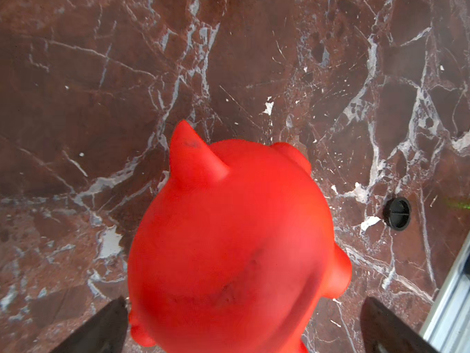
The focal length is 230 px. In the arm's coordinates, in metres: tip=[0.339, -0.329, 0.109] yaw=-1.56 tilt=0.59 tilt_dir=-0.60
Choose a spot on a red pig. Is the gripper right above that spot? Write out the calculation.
Red pig: at (236, 240)
Where the gripper would land: (242, 310)
Offset right in the picture ≈ -0.003 m
Offset up in the picture ≈ 0.026 m
Picture right, in the arm's axes = (cos(yaw), sin(yaw)) = (cos(-1.56), sin(-1.56)) = (0.011, -1.000)
Picture up, in the arm's axes = (-sin(yaw), cos(yaw)) = (1.000, 0.011)
Move = offset right × picture right + offset up × picture up = -0.003 × (0.011, -1.000) + 0.026 × (1.000, 0.011) = (0.026, 0.003) m
New position = tip + move = (0.339, -0.329) + (0.026, 0.003) = (0.365, -0.326) m
Distance to move = √(0.026² + 0.003²) = 0.026 m
Lined up (within 0.02 m)? 0.026 ≥ 0.02, so no
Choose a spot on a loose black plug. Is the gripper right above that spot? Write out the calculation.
Loose black plug: at (397, 213)
Where the gripper would land: (242, 310)
Offset right in the picture ≈ 0.218 m
Offset up in the picture ≈ 0.016 m
Picture right, in the arm's axes = (cos(yaw), sin(yaw)) = (cos(-1.56), sin(-1.56)) = (0.011, -1.000)
Picture up, in the arm's axes = (-sin(yaw), cos(yaw)) = (1.000, 0.011)
Move = offset right × picture right + offset up × picture up = 0.218 × (0.011, -1.000) + 0.016 × (1.000, 0.011) = (0.018, -0.218) m
New position = tip + move = (0.339, -0.329) + (0.018, -0.218) = (0.357, -0.547) m
Distance to move = √(0.018² + (-0.218)²) = 0.219 m
Lined up (within 0.02 m)? 0.219 ≥ 0.02, so no
